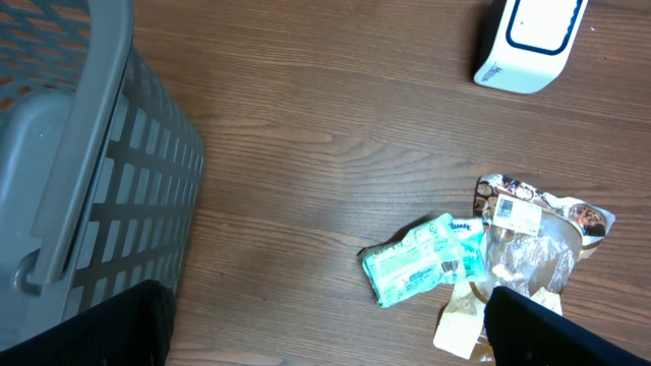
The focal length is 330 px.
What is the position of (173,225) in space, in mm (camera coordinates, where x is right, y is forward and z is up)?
(-150, 322, -40)

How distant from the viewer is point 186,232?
1.233ft

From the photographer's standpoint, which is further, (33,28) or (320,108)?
(320,108)

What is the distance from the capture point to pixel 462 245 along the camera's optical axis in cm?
38.3

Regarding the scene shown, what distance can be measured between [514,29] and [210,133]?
384 mm

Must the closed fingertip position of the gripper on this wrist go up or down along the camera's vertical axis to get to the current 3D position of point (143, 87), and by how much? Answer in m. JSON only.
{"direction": "up", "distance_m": 0.094}

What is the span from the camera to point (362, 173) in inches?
16.68

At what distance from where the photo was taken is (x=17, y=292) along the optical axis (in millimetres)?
374

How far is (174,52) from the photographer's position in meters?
0.43

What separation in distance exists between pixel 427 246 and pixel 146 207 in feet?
0.96

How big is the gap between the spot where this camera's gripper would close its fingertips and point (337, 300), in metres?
0.33

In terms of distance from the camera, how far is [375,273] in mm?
382

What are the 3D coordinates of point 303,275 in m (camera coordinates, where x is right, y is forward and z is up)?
(-0.029, 0.409, -0.113)

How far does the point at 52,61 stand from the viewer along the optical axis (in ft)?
1.05

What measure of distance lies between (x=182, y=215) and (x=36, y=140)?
8.48 inches

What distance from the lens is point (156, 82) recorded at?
9.12 inches

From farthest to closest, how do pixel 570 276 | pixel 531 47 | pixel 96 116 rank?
pixel 570 276, pixel 531 47, pixel 96 116

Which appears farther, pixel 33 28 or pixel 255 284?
pixel 255 284

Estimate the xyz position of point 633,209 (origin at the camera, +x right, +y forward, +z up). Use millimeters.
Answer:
(405, 432, -34)

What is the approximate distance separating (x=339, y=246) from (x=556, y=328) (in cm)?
35.0

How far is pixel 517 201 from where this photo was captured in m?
0.40

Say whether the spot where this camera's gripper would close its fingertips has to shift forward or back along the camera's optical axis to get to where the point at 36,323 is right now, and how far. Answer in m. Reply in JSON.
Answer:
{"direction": "forward", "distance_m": 0.061}

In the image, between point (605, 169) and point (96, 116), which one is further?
point (605, 169)

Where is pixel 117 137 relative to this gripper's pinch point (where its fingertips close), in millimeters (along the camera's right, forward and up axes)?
(-117, 89, 60)

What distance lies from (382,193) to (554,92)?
10.84 inches

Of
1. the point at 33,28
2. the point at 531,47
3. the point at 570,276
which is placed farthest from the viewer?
the point at 570,276

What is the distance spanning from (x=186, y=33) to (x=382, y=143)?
11.69 inches
